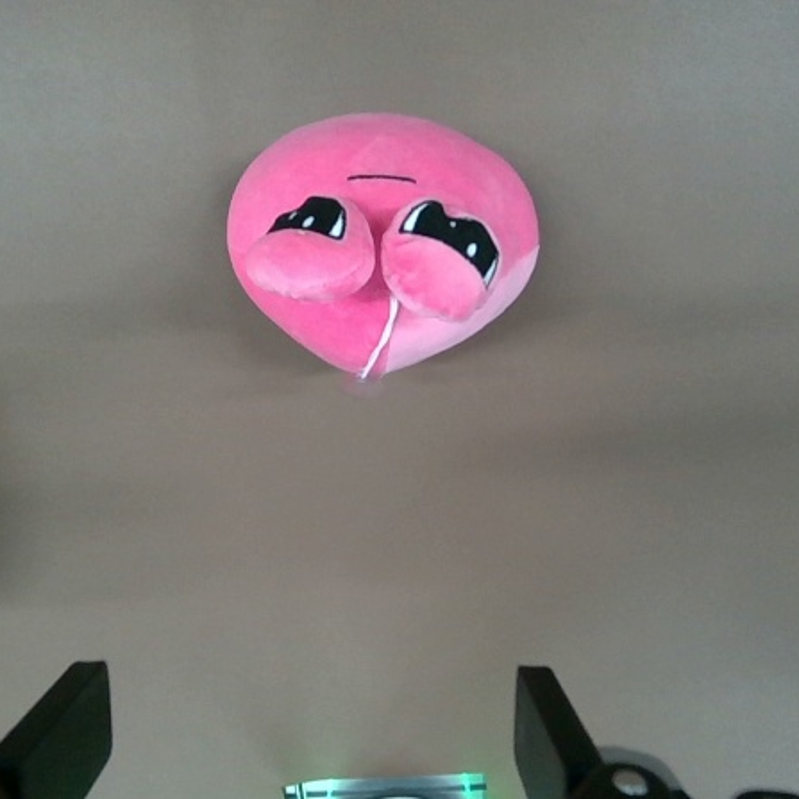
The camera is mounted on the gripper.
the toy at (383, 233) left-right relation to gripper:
right
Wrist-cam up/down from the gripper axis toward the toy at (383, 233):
up
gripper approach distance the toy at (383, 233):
0.188 m
